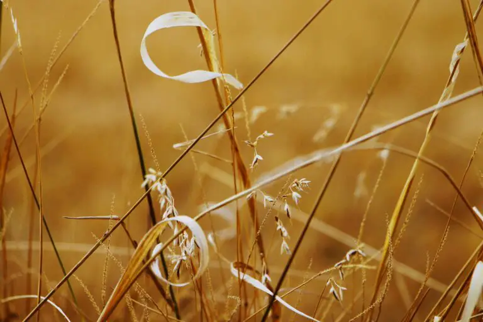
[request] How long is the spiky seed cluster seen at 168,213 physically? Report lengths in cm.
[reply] Probably 6.3cm.
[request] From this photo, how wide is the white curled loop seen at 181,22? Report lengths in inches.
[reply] I'd put it at 1.5in.
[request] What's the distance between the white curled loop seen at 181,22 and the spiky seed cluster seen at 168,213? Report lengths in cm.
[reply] Just about 10.6cm.
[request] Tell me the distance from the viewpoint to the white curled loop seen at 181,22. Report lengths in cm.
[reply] Around 36.1cm.
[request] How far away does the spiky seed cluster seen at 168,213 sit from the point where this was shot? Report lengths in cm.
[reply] Approximately 37.4cm.
